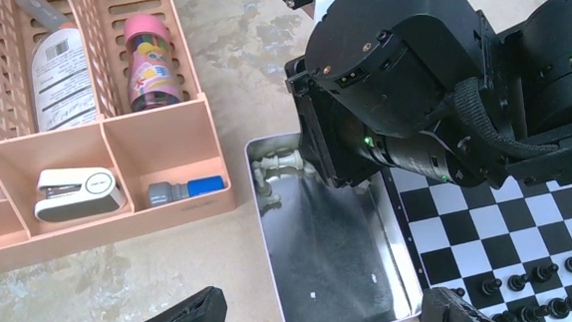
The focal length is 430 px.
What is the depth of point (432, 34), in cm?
16.9
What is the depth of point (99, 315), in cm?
36.1
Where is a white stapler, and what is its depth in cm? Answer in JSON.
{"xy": [74, 192], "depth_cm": 34.6}
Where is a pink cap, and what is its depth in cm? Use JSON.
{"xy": [145, 25], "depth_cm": 42.9}
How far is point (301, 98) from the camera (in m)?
0.292
